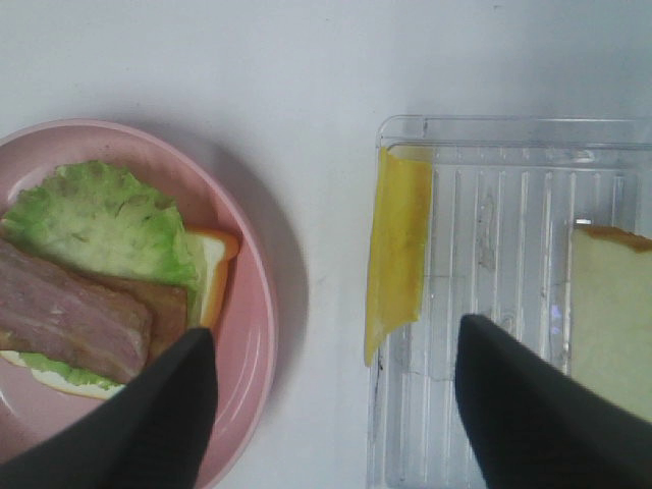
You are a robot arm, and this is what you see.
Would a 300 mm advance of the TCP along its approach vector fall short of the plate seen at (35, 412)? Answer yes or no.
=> no
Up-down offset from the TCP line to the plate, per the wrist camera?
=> 133 mm down
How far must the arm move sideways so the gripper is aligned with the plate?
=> 164 mm to the left
